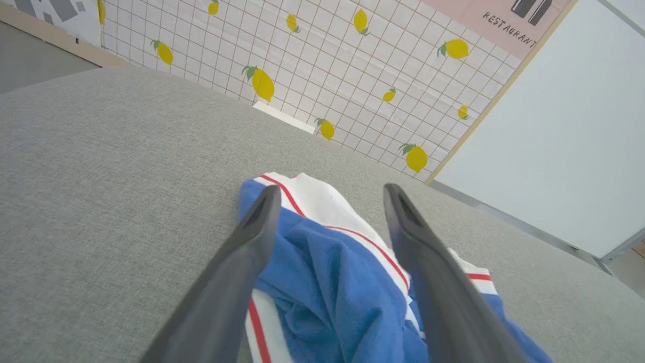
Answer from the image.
(1) Which of point <455, 188> and point <229, 113> is at the greater distance from the camera?
Solution: point <455, 188>
(2) 300 centimetres — is point <595, 215> closer than that to the camera? Write 1 for yes and 0 for no.
Solution: 1
(3) Point to a lemon-print wall. Write 'skip' for anything that's not in the picture.
Solution: <311, 50>
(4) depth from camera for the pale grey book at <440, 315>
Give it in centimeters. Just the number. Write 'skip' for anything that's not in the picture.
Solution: skip
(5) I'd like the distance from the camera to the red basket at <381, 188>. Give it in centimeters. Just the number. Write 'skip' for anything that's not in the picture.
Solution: skip
